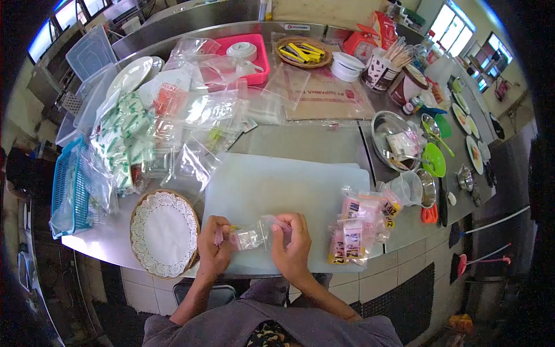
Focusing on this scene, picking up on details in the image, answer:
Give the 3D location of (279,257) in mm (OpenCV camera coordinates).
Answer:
(14, 128, 274)

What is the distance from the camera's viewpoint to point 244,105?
41.3cm

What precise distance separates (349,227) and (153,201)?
1.419 ft

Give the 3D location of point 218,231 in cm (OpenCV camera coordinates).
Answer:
(-8.8, 8.7, 28.1)

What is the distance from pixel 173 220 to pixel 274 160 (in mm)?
262

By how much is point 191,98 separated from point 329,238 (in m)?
0.46

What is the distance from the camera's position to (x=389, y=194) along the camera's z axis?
1.080ft

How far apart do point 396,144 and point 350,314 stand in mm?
443

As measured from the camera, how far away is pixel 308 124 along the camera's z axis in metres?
0.43

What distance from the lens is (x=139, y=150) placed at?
358 mm

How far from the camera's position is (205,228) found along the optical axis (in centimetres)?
27.9

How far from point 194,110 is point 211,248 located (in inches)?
12.68

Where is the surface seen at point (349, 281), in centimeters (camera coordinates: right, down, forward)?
(57.7, 74.6, 106.1)

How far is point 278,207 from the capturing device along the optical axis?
0.34 meters

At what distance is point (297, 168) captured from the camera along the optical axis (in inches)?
13.75

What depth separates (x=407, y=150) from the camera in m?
0.38

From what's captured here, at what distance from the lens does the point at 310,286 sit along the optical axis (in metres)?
0.27
